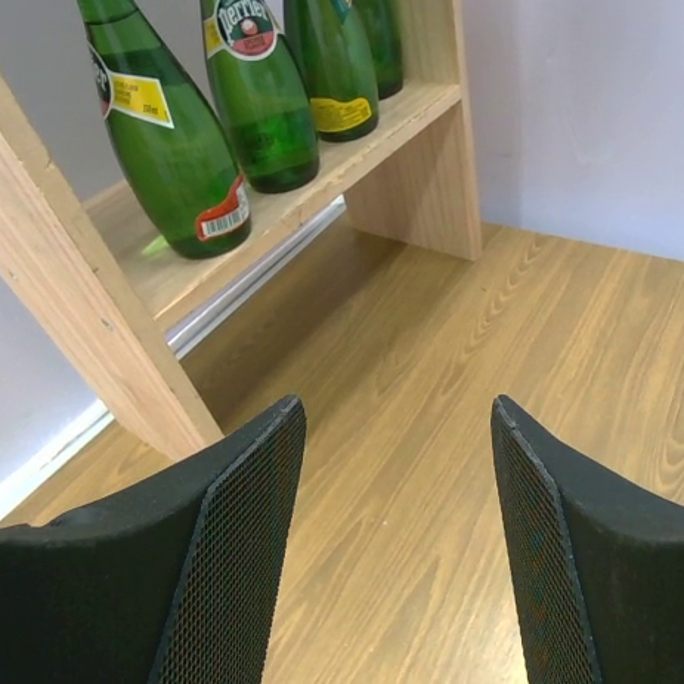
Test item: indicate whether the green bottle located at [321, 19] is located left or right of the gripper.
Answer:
left
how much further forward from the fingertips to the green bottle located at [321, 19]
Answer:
15.3 inches
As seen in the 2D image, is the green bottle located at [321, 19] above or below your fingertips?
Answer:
above
